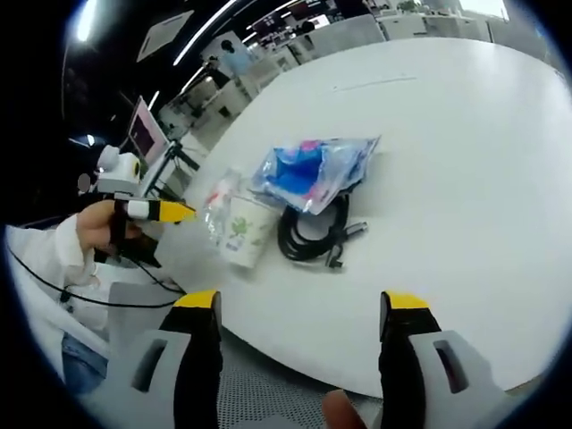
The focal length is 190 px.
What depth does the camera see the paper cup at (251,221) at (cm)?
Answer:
23
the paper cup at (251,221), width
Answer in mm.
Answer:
56
